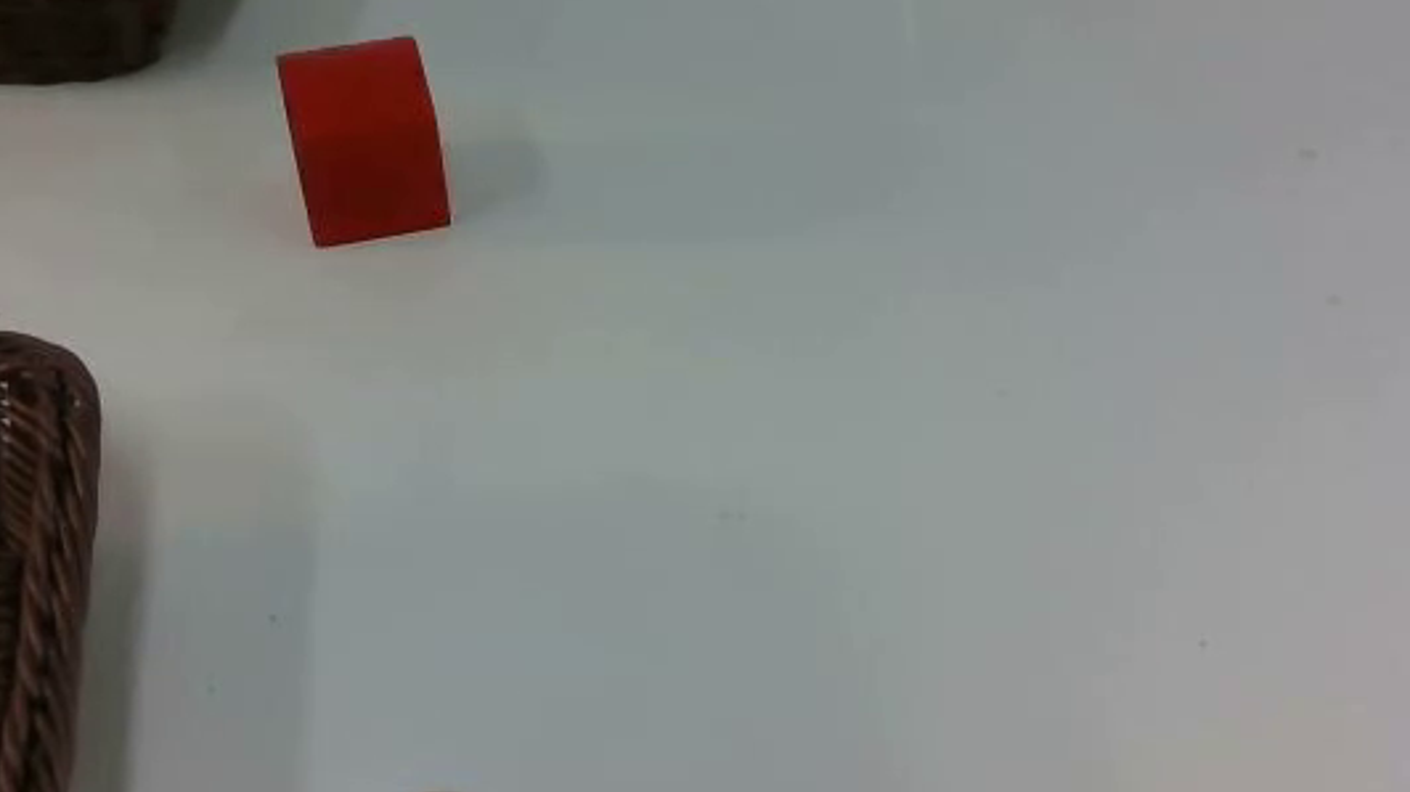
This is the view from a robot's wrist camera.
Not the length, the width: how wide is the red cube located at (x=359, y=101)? Around 4.7 centimetres, I'd say.
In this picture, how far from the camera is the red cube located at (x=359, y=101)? It's roughly 53.5 centimetres from the lens.
